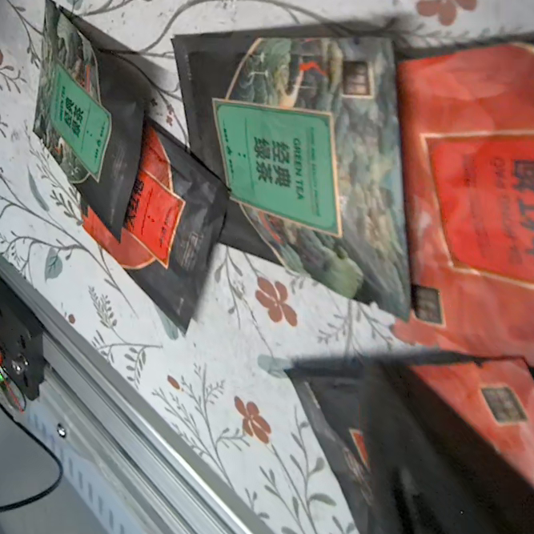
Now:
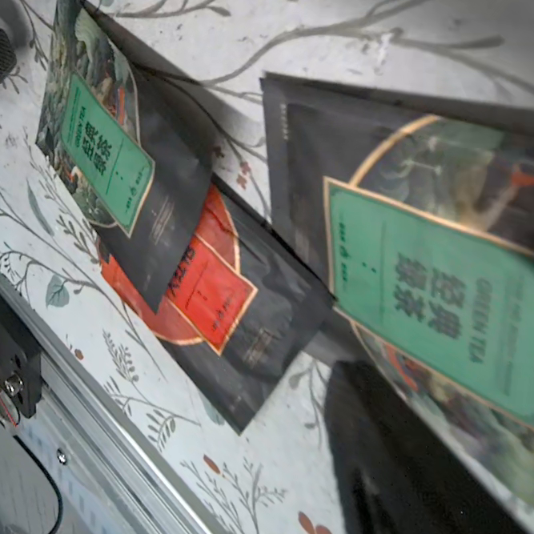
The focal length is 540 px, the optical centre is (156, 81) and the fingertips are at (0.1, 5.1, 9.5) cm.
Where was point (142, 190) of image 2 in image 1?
[104, 140]
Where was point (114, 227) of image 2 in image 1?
[88, 178]
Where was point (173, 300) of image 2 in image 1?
[131, 230]
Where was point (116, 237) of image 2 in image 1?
[89, 186]
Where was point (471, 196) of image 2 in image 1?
[283, 85]
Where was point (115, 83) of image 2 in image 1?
[83, 62]
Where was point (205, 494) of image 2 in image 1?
[171, 416]
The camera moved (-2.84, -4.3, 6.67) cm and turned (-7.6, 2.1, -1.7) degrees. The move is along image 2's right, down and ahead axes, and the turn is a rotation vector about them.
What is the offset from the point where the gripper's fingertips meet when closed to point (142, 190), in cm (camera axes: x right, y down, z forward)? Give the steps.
Match in image 1: (104, 140)
Lens distortion: small
Corrected for the turn = (104, 140) rotated by (7.6, -2.1, 1.7) degrees = (84, 66)
Disparity in y = 66 - 190 = -124 px
Pixels from centre = 66 - 81 = -15 px
Depth = (focal length * move down - pixels from centre * move ahead) / disparity = (540 * (-4.3) - (-15) * 6.67) / (-124) = (-2322 - (-100.05)) / (-124) = -2221.95 / (-124) = 17.9 cm
Right of the camera: about -0.4 cm
Down from the camera: about 3.4 cm
Offset = (right, down, depth) - fingertips = (-0.4, 3.4, 17.9) - (0.1, 5.1, 9.5) = (-0.5, -1.7, 8.4) cm
Would closing now pinch that exact spot? no
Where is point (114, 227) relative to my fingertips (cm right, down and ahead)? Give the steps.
Match in image 1: (88, 178)
Lens distortion: small
Corrected for the turn = (88, 178) rotated by (7.6, -2.1, 1.7) degrees = (67, 103)
Disparity in y = 103 - 227 = -124 px
Pixels from centre = 103 - 81 = 22 px
Depth = (focal length * move down - pixels from centre * move ahead) / disparity = (540 * (-4.3) - 22 * 6.67) / (-124) = (-2322 - 146.74) / (-124) = -2468.74 / (-124) = 19.9 cm
Right of the camera: about -1.6 cm
Down from the camera: about 5.1 cm
Offset = (right, down, depth) - fingertips = (-1.6, 5.1, 19.9) - (0.1, 5.1, 9.5) = (-1.7, 0.0, 10.4) cm
Would closing now pinch that exact spot? no
